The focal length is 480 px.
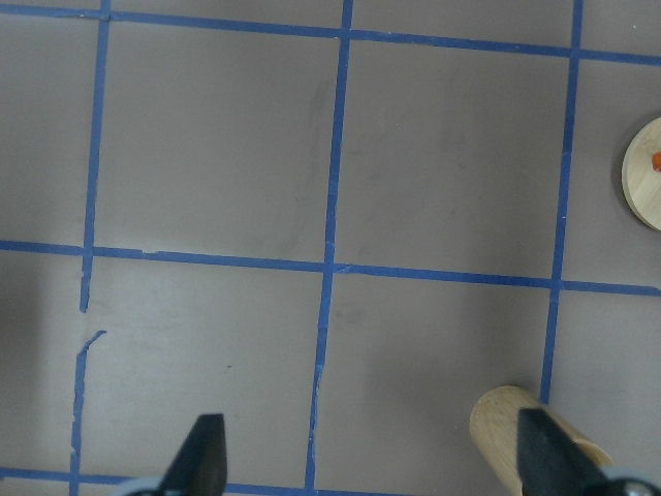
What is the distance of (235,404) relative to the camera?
494mm

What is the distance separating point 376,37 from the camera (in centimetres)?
48.1

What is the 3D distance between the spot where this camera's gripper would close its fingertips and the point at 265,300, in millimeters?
341

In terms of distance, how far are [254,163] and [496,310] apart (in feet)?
0.953

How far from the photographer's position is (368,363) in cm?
49.4

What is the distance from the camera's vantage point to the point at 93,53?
47.7cm

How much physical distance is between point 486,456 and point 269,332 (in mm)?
241

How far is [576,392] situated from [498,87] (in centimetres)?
32.7

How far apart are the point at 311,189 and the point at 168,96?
171mm

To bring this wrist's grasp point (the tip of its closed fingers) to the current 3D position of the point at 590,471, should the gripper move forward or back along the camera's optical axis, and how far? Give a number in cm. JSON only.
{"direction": "back", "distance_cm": 4.9}

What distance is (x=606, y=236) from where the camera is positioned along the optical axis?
1.619 ft

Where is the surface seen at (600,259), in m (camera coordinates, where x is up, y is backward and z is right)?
(-0.016, -0.494, 0.274)

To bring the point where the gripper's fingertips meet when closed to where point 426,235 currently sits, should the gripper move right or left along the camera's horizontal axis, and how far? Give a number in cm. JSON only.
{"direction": "right", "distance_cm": 8.1}

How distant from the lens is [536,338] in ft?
1.629

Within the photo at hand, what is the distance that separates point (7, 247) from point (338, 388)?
367 mm

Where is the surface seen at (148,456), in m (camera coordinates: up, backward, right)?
(-0.219, -0.494, -0.196)

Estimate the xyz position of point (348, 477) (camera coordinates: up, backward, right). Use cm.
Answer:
(-24.4, -49.9, 1.3)

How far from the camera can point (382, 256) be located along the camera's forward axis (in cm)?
49.0

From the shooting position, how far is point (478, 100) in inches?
19.11

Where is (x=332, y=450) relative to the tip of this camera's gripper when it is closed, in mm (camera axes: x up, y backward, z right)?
(-154, -338, -15)

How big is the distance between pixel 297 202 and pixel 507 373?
0.923 ft

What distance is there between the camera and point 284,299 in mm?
490
